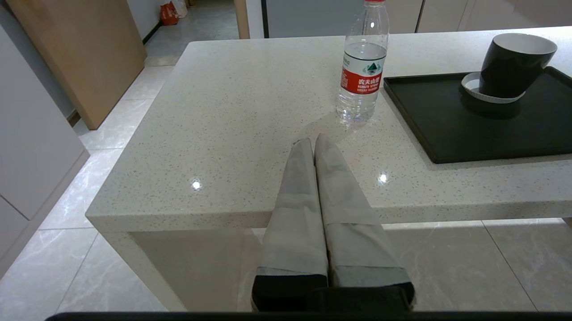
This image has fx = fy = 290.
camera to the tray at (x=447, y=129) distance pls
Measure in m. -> 0.47
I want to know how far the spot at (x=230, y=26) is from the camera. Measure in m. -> 3.85
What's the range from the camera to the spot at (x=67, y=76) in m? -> 1.86
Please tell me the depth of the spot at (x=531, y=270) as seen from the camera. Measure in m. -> 1.16
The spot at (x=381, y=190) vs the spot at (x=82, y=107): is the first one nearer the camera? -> Yes
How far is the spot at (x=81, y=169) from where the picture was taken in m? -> 1.83
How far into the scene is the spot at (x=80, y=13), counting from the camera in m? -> 2.01
